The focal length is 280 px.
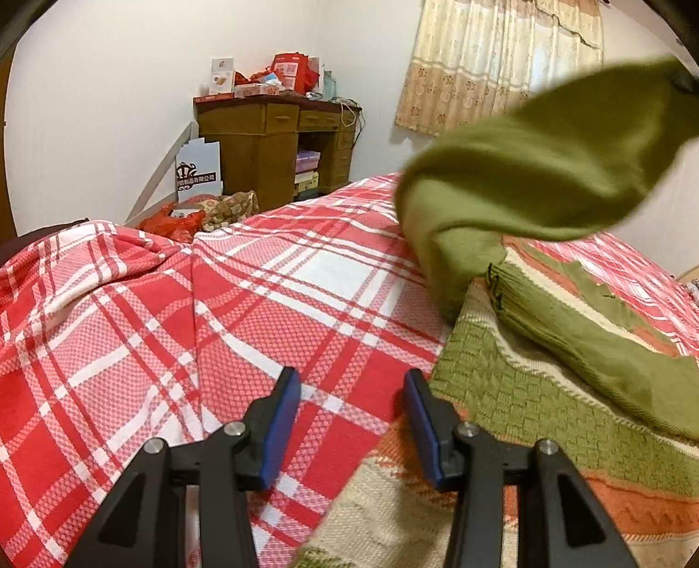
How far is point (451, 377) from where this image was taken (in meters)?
0.116

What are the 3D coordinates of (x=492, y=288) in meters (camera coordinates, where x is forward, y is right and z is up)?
(0.165, 0.091, -0.002)

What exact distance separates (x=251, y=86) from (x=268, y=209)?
2.381 feet

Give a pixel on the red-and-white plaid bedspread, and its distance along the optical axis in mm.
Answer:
[172,321], 137 mm

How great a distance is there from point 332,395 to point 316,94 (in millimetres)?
2297

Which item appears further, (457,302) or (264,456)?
(457,302)

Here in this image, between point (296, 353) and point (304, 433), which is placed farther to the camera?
point (296, 353)

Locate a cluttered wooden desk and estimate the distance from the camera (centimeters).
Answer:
(274, 127), 130.5 centimeters

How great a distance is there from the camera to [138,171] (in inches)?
45.26

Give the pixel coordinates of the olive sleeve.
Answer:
[542, 174]

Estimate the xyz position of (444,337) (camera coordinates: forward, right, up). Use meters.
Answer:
(0.152, 0.054, -0.030)

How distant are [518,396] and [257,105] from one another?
154.1cm

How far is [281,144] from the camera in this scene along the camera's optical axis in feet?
4.650

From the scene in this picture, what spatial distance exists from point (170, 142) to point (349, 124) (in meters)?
1.304

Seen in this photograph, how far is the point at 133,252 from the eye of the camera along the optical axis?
0.176 metres

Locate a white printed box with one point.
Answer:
(198, 171)

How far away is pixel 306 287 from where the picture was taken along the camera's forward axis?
173 mm

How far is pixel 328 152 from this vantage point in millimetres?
1969

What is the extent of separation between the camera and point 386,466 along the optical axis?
8.5cm

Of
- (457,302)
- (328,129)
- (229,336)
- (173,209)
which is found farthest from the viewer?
(328,129)

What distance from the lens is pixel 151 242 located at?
8.65 inches
